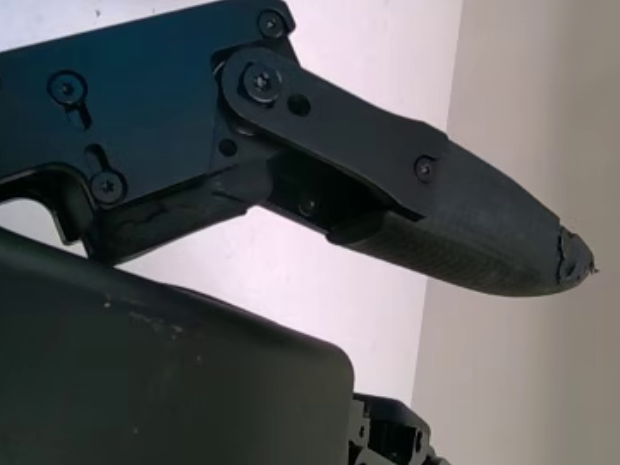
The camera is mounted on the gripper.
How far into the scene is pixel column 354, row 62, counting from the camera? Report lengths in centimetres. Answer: 53.0
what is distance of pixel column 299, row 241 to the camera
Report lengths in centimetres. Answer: 45.7
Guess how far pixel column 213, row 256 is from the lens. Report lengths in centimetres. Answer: 36.0
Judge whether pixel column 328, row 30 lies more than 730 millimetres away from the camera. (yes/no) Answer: no
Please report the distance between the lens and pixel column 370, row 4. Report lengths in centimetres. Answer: 55.7
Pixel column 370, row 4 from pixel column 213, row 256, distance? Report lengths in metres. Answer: 0.302
